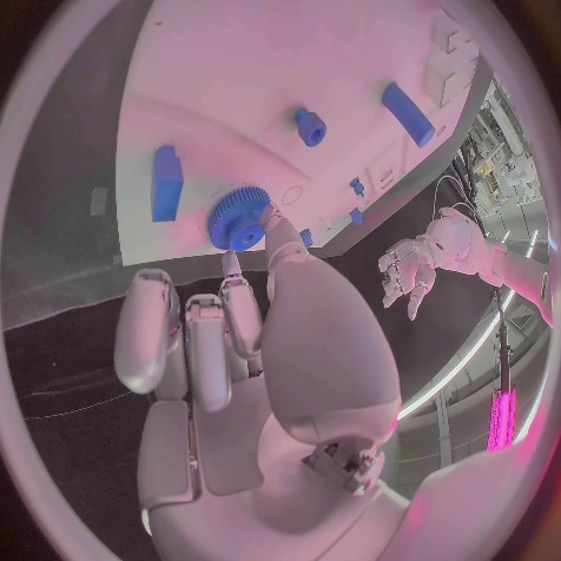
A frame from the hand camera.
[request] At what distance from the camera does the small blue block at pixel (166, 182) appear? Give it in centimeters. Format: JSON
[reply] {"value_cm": 5.1}
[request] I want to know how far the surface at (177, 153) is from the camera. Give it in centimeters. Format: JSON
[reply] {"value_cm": 6.3}
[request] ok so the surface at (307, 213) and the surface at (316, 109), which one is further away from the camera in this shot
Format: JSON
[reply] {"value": "surface at (307, 213)"}
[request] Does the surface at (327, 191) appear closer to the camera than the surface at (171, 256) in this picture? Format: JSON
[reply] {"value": false}
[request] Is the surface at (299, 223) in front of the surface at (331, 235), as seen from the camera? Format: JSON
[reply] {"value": true}
